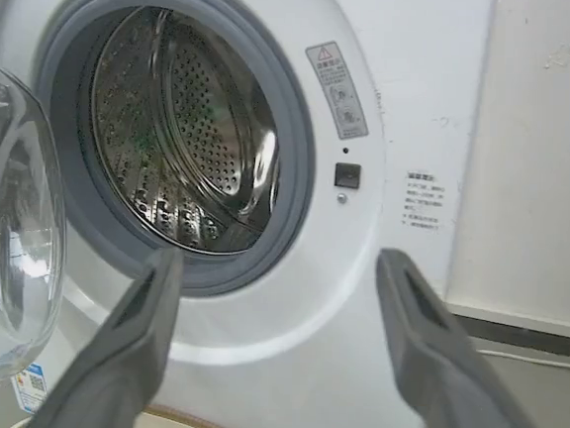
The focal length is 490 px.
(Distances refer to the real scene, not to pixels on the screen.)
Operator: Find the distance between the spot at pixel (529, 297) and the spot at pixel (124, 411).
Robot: about 988 mm
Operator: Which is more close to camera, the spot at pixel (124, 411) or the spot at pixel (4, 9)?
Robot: the spot at pixel (124, 411)
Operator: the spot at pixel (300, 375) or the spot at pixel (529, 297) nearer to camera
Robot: the spot at pixel (300, 375)
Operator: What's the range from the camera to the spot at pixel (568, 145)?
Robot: about 822 mm
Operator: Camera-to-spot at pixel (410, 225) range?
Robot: about 406 mm
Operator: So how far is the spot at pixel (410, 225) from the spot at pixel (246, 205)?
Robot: about 518 mm
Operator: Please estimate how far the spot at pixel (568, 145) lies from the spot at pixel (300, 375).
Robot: about 621 mm
